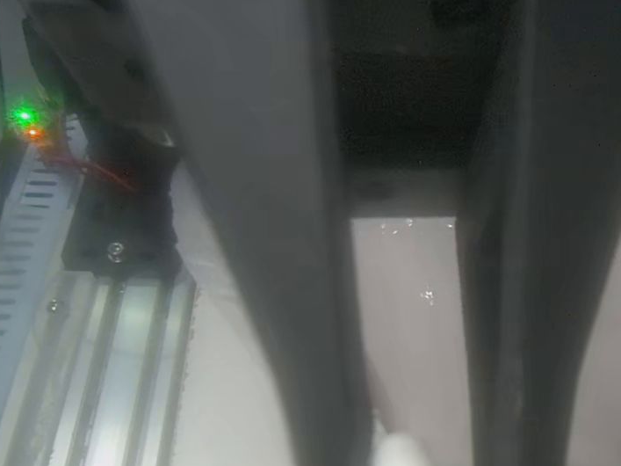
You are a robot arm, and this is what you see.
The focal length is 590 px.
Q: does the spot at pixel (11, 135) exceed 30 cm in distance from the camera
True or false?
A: true
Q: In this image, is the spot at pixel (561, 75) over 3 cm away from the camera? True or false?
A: true
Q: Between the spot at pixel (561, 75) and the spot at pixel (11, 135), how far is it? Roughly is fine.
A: 50 cm
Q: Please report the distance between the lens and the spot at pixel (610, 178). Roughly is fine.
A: 7 cm
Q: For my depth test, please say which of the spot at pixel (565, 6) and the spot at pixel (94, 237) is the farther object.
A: the spot at pixel (94, 237)
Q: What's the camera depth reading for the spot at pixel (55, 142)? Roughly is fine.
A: 47 cm
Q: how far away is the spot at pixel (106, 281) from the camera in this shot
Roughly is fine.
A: 43 cm
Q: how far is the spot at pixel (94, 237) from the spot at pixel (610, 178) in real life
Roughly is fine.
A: 41 cm
